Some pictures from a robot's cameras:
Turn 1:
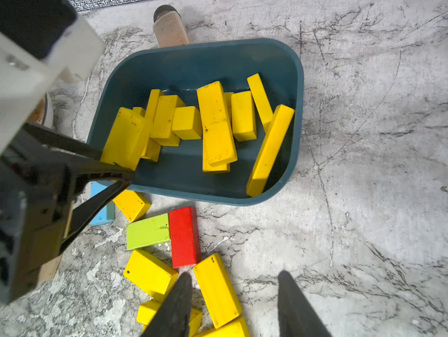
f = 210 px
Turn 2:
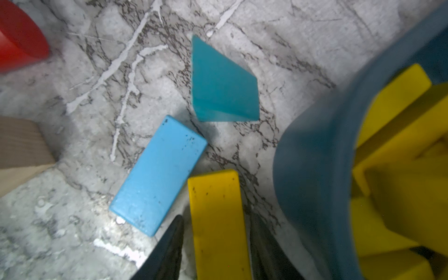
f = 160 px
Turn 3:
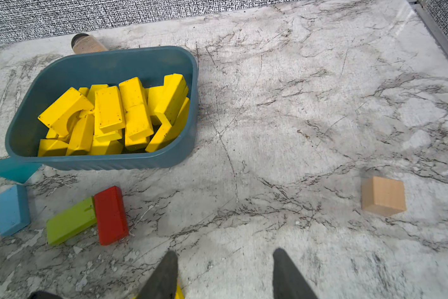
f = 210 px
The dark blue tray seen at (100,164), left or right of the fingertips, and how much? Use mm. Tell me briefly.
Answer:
Probably 156mm left.
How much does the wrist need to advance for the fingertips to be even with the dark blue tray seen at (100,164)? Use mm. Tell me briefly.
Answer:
160mm ahead.
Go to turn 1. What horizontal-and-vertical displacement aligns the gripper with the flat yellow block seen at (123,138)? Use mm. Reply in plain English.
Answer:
94mm left and 26mm up to line up with the flat yellow block seen at (123,138).
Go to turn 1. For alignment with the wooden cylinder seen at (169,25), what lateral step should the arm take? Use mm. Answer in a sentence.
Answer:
That's 97mm left.
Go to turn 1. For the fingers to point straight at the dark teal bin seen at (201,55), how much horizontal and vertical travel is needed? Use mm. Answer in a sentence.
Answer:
Shift 42mm left and 83mm up.
